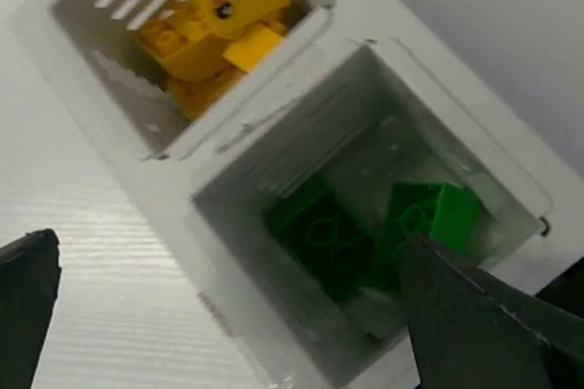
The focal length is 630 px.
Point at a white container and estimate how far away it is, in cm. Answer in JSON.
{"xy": [361, 100], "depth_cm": 23.4}
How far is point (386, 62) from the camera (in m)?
0.19
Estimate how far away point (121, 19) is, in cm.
25.7
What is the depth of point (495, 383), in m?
0.09
